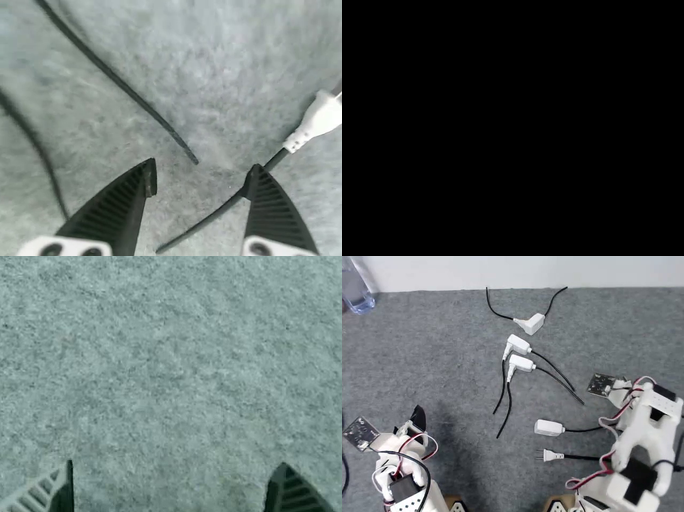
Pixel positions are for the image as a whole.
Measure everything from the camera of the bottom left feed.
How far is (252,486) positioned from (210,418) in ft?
0.116

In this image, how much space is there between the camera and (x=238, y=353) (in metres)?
0.234

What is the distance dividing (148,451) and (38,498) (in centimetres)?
8.3

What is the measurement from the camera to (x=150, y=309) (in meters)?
0.221

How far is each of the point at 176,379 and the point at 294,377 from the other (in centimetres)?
7.1

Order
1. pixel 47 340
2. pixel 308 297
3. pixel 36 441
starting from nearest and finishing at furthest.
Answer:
1. pixel 36 441
2. pixel 47 340
3. pixel 308 297

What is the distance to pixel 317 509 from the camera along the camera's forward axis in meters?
0.110

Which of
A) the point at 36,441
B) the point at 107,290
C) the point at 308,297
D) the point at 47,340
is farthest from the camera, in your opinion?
the point at 308,297

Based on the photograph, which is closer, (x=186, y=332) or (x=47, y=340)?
(x=47, y=340)

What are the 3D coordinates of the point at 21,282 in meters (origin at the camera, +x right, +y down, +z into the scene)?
(-0.067, -0.046, 0.195)

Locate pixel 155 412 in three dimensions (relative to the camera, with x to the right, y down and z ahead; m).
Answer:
(-0.007, 0.013, 0.197)

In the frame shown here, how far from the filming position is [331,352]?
26.6 centimetres

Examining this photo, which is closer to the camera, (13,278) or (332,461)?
(13,278)

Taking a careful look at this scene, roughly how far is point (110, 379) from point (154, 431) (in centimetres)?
3.0

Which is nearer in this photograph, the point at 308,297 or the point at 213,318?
the point at 213,318

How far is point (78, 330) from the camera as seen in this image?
198 mm

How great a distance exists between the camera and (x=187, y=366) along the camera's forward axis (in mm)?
216

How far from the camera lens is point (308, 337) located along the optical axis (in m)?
0.262

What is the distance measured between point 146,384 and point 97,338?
3.1cm

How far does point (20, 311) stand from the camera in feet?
0.619

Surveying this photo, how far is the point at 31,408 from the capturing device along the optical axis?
0.173 m

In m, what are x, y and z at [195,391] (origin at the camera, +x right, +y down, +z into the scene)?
(0.011, 0.003, 0.211)

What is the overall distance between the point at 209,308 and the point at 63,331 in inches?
3.27
